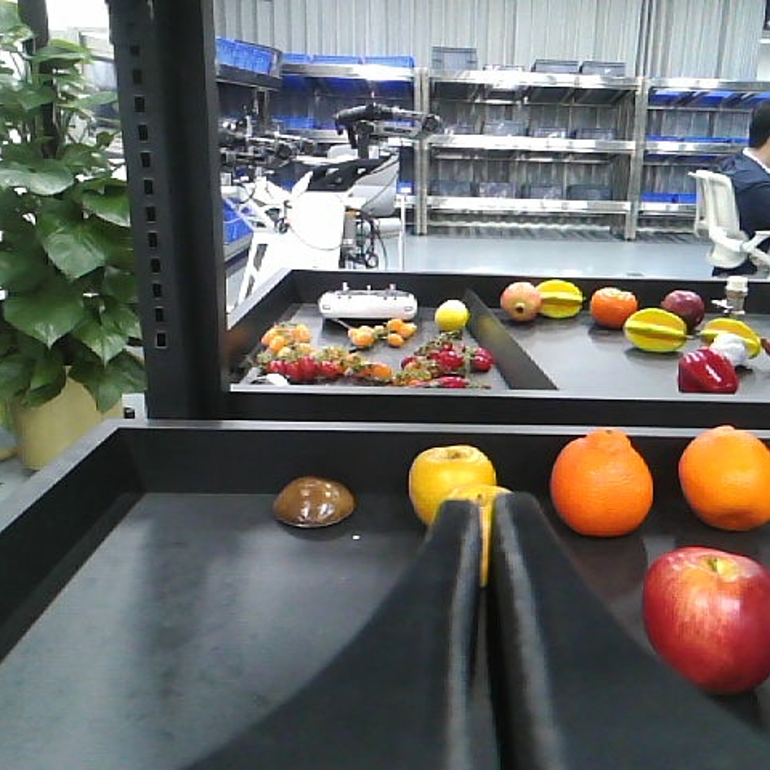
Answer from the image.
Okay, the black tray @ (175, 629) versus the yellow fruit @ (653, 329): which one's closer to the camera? the black tray
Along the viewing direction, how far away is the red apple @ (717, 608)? 517 mm
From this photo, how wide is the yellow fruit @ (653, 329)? 102 mm
